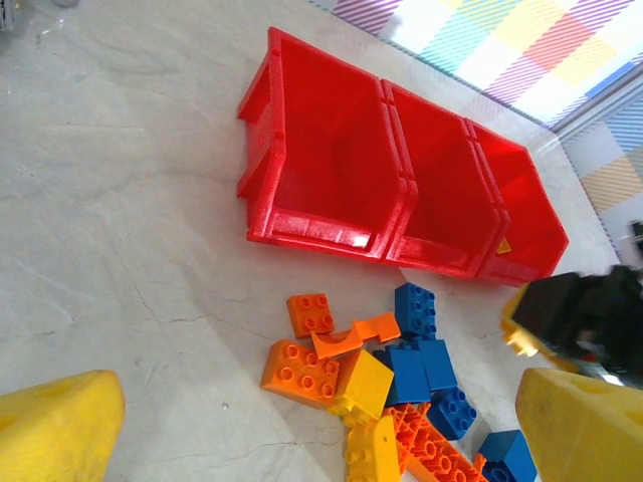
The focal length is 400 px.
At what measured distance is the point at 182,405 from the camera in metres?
0.238

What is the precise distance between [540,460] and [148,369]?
0.216 m

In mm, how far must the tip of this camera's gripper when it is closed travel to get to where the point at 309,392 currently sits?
182

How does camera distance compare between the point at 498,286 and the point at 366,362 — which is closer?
the point at 366,362

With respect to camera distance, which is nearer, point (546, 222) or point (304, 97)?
point (304, 97)

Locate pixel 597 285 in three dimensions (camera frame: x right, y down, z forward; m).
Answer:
(0.197, 0.030, 0.273)

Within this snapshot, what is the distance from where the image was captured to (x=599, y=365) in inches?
9.82

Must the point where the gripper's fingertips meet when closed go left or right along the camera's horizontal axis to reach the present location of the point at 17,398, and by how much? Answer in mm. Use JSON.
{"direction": "left", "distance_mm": 58}

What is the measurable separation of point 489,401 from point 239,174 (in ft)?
1.034

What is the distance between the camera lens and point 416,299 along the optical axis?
357mm

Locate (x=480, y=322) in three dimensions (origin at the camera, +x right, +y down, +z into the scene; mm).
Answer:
(177, 86, 420)

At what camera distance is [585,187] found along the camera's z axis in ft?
2.753

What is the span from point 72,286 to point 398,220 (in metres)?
0.239

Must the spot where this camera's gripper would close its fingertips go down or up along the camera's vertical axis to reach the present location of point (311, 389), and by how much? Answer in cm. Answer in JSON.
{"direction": "down", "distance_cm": 6.2}

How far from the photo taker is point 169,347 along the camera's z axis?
0.249 m

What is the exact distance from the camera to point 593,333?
24.2 centimetres

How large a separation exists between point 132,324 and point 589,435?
23.9cm

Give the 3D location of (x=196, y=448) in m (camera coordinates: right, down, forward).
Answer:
(-0.070, 0.122, 0.231)

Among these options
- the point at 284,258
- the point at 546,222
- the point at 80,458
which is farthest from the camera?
the point at 546,222

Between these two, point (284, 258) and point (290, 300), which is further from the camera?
point (284, 258)

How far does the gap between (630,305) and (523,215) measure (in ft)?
0.816

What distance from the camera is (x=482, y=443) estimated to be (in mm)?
343

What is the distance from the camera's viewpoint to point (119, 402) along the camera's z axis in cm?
9.2

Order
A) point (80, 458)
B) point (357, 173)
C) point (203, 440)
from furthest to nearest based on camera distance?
point (357, 173) → point (203, 440) → point (80, 458)

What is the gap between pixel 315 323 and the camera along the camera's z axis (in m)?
0.297

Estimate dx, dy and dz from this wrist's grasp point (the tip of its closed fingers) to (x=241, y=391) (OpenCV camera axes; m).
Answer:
(-0.050, 0.063, 0.167)

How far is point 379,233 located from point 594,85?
0.759 metres
